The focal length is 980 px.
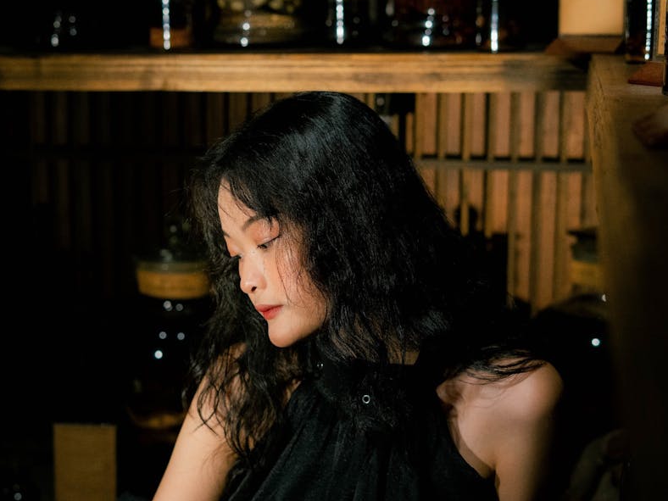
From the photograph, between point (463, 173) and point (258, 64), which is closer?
point (258, 64)

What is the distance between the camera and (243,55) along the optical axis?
186 cm

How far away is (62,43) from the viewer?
204 centimetres

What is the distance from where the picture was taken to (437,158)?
2.48 m

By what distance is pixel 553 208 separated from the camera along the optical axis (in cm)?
243

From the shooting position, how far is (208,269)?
1691 millimetres

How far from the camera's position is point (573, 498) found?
6.54ft

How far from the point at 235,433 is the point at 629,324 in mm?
1228

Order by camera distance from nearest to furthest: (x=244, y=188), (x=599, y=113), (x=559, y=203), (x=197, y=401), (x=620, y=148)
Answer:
1. (x=620, y=148)
2. (x=599, y=113)
3. (x=244, y=188)
4. (x=197, y=401)
5. (x=559, y=203)

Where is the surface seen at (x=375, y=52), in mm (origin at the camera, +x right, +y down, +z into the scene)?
(79, -379, 1881)

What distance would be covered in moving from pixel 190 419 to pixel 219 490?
0.13m

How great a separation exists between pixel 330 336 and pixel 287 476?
264mm

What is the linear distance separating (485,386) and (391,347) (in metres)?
0.16

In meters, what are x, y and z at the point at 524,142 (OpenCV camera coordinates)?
(0.47, -0.27, 2.43)

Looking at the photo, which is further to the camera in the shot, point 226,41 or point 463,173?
point 463,173

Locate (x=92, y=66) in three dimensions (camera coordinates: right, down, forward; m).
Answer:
(-0.47, -0.36, 1.92)

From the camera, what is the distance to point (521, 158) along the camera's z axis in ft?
7.99

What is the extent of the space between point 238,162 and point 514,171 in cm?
119

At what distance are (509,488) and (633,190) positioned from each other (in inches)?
42.7

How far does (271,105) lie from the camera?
4.82 feet

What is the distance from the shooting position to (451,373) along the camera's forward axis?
1539 mm

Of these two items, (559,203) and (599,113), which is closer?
(599,113)

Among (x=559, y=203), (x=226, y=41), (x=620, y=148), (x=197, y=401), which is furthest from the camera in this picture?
(x=559, y=203)
